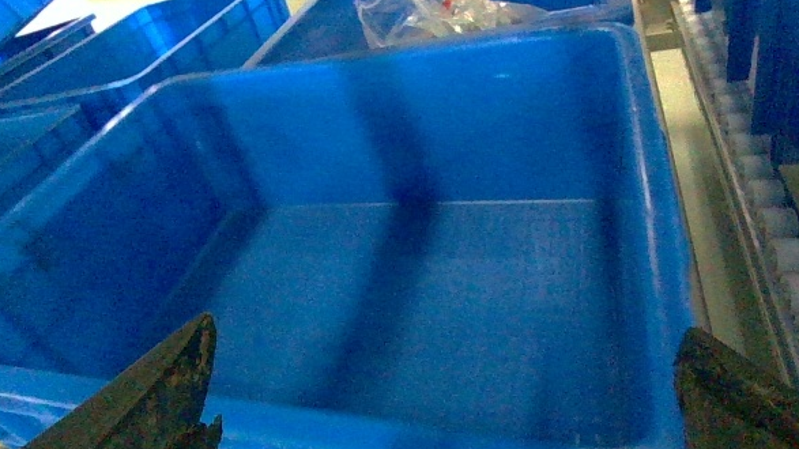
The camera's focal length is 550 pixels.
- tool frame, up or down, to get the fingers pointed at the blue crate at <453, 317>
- Move down.
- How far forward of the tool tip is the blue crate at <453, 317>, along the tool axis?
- Approximately 24.9 cm.
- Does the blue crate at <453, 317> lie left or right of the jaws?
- That's right.
